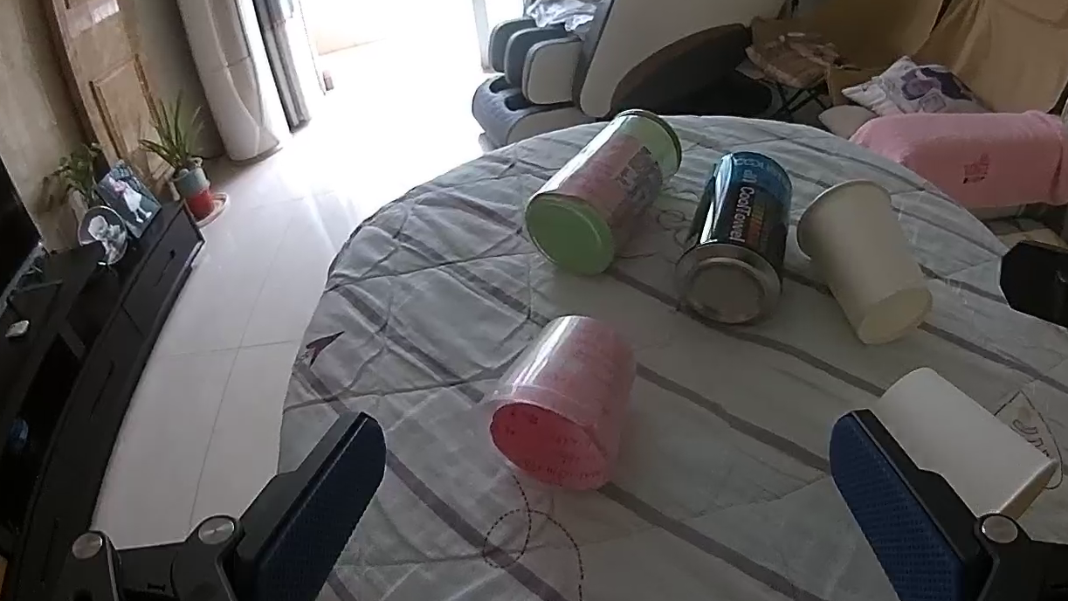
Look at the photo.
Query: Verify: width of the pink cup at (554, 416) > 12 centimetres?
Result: No
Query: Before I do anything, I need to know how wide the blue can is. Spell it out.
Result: Six centimetres
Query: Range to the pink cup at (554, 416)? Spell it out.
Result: Twenty-one centimetres
